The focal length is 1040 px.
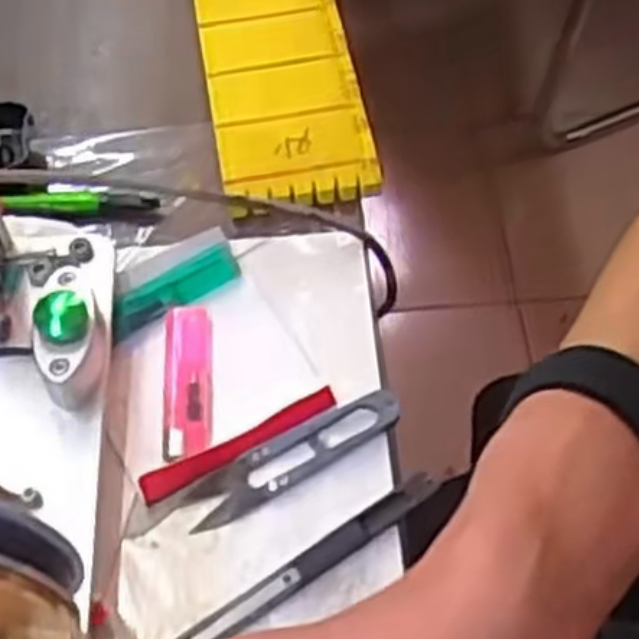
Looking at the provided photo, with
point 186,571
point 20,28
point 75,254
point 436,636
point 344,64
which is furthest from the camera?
point 20,28

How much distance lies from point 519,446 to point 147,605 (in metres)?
0.197

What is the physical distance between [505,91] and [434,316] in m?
0.393

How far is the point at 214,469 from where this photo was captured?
45.4 centimetres

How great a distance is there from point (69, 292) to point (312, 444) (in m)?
0.125

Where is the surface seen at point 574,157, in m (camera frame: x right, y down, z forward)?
(0.323, -0.205, 1.335)

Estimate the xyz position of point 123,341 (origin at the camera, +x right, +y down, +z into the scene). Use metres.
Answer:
(-0.092, 0.010, 0.487)

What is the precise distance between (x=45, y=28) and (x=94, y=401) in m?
0.308

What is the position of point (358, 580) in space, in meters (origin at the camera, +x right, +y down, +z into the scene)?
(0.016, 0.106, 0.432)

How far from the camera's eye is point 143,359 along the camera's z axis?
48.6cm

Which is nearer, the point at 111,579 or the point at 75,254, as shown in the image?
the point at 111,579

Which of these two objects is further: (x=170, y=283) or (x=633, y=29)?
(x=633, y=29)

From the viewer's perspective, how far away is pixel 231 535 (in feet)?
1.445

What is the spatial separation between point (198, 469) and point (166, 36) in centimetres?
35.1

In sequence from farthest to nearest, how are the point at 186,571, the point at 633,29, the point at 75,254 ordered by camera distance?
the point at 633,29
the point at 75,254
the point at 186,571

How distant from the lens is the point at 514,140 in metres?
1.417

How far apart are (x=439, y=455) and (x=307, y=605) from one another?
2.467 ft

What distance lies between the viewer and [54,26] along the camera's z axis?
2.160 ft

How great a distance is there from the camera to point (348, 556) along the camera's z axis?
0.433 m

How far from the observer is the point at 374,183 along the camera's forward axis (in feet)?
1.730

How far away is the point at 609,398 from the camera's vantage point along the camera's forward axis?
31.7 cm

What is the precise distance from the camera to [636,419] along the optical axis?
316 millimetres

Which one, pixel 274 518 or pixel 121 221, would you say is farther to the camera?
pixel 121 221
